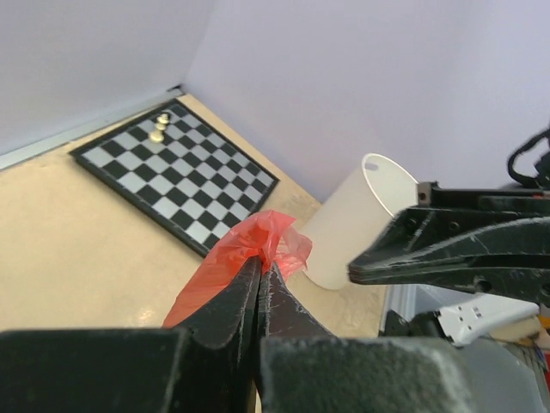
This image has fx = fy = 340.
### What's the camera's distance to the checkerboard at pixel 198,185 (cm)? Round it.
Depth: 67 cm.

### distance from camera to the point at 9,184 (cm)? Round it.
49 cm or so.

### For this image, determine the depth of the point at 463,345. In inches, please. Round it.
23 in or so.

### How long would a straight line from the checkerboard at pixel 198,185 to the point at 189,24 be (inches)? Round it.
My estimate is 14 in.

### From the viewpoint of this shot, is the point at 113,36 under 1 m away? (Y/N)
Y

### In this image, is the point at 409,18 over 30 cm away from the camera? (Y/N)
Y

